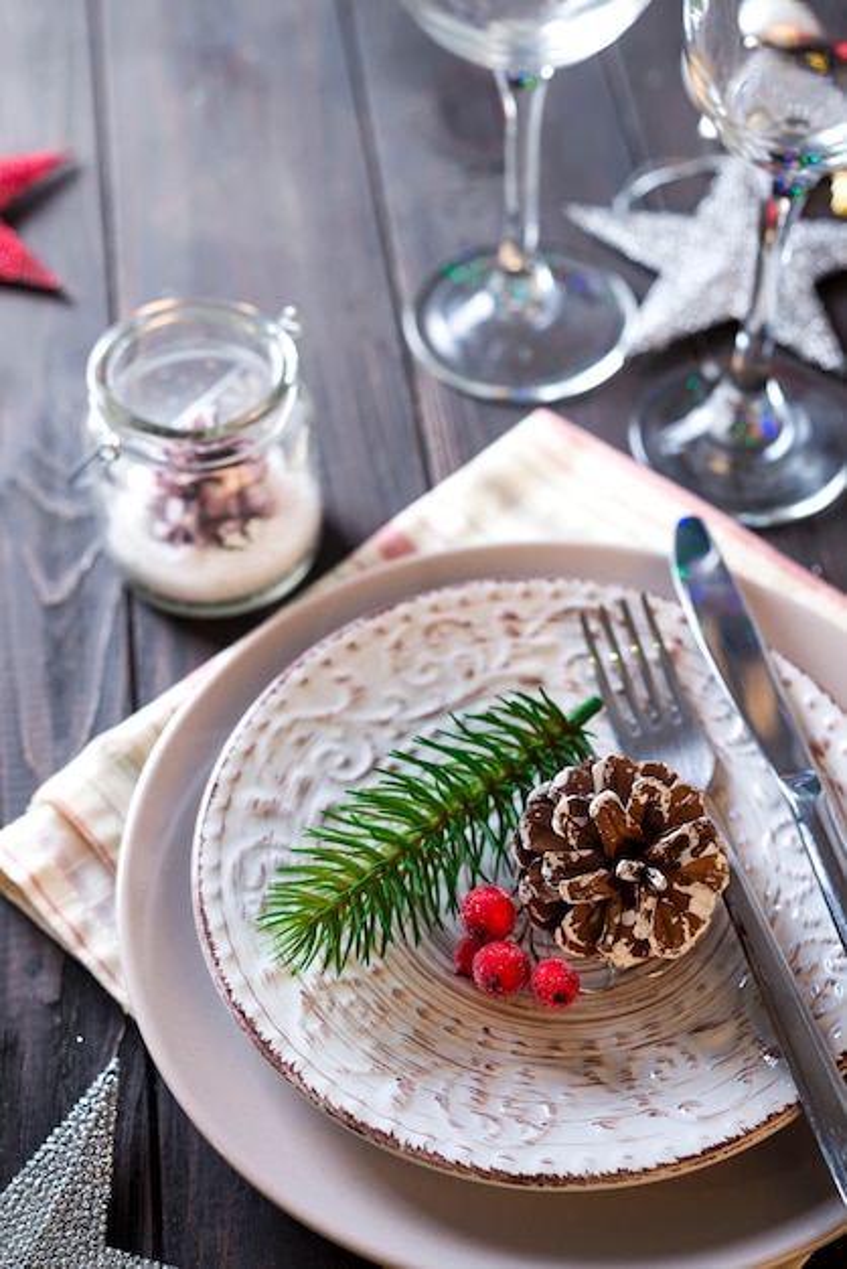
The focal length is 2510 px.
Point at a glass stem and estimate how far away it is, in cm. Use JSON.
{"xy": [764, 290], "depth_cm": 86.6}
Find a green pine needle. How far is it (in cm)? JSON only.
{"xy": [418, 832], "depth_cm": 70.5}
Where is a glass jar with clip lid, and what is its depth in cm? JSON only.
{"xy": [203, 457], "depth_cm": 80.9}
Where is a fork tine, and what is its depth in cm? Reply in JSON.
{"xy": [602, 676], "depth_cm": 75.1}
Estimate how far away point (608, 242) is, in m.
0.986
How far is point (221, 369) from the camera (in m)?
0.855
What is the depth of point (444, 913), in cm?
70.6
